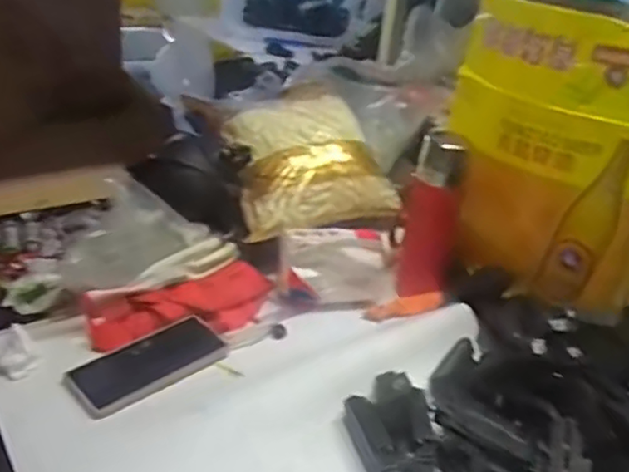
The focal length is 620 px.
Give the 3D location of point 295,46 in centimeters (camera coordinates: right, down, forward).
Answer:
(-6.0, -60.5, 199.1)

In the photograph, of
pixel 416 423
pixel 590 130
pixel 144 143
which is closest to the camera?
pixel 416 423

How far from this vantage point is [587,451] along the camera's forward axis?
22.71 inches

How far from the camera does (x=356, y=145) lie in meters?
0.863

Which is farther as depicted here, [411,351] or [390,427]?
[411,351]

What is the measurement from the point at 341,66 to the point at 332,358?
511 mm

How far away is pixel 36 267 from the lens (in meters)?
0.747

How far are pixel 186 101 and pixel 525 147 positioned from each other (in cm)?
52.7

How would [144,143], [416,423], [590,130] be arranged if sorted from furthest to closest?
1. [144,143]
2. [590,130]
3. [416,423]

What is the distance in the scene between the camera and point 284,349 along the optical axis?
0.748 m

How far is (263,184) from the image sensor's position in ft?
2.760

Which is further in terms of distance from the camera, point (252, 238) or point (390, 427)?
point (252, 238)

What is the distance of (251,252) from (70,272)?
0.221 m

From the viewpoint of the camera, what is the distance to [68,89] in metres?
0.868

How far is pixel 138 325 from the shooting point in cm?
74.0

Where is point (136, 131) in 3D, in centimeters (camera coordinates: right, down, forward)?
(-28.1, -16.5, 99.9)

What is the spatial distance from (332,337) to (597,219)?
0.357 metres

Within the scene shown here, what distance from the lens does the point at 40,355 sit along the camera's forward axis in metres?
0.682

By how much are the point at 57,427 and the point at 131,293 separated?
0.555 feet

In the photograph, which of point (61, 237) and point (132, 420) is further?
point (61, 237)

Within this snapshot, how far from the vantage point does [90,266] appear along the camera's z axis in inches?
29.24

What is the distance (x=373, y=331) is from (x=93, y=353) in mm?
323

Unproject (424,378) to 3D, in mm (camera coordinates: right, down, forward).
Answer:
(124, 162, 702)
